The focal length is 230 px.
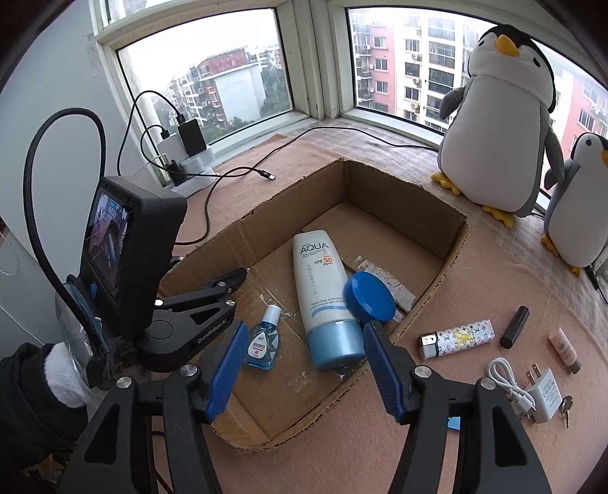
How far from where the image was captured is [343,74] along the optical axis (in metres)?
0.42

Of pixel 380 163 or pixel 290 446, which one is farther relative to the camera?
pixel 380 163

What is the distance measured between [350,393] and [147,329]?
15.8 centimetres

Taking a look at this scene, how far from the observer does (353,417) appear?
156mm

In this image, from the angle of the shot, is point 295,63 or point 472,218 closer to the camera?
point 472,218

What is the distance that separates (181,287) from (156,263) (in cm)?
11.4

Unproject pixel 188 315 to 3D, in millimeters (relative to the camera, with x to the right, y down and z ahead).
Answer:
(-80, 36, 146)

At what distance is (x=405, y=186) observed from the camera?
218 millimetres

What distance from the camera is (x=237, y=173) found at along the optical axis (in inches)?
15.61

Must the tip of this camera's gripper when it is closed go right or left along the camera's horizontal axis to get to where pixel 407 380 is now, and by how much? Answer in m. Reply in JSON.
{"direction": "right", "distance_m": 0.036}

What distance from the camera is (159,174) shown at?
37.1 centimetres

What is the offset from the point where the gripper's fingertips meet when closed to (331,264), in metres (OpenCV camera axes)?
(0.023, -0.036, 0.083)

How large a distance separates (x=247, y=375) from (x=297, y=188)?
0.626 feet

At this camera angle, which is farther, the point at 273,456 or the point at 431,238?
the point at 431,238

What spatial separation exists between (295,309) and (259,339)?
1.95 inches

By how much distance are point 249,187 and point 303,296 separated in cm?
23.7

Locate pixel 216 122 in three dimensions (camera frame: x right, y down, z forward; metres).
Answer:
(-0.196, -0.313, 0.428)

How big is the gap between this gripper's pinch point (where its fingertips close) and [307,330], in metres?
0.06

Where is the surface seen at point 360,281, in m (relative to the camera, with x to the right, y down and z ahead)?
(0.047, 0.014, 0.193)

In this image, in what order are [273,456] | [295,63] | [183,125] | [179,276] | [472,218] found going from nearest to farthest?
[273,456]
[179,276]
[472,218]
[183,125]
[295,63]

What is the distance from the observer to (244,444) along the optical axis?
116 mm

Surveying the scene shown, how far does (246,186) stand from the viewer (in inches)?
14.29

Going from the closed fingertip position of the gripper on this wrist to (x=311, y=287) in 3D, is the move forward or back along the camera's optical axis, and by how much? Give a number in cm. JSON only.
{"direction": "forward", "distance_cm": 7.0}

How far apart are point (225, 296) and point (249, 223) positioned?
79 mm

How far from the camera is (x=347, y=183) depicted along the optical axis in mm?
278

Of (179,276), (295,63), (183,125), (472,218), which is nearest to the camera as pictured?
(179,276)

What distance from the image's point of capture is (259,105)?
0.46 m
